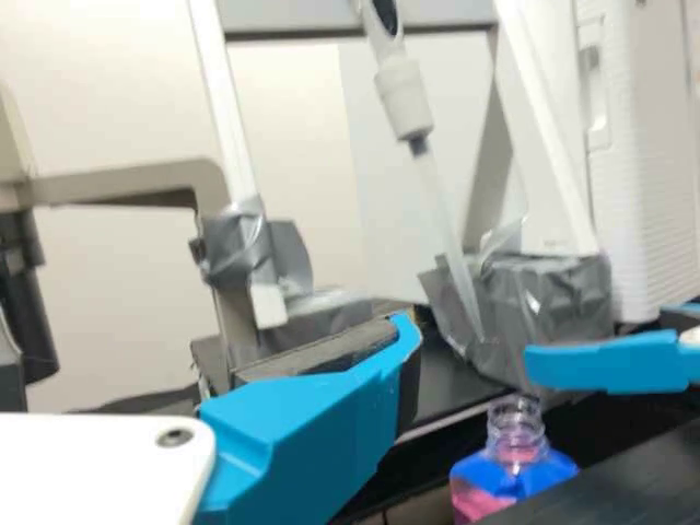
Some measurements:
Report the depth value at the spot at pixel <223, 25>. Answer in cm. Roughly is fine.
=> 37 centimetres.
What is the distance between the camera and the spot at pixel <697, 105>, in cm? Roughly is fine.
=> 48 centimetres.
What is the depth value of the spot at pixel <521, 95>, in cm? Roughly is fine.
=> 43 centimetres.
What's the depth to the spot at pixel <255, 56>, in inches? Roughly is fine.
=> 38 inches.
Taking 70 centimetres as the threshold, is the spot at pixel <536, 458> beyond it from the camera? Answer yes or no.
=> No.
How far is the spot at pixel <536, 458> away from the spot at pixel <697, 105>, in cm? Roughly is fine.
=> 40 centimetres.
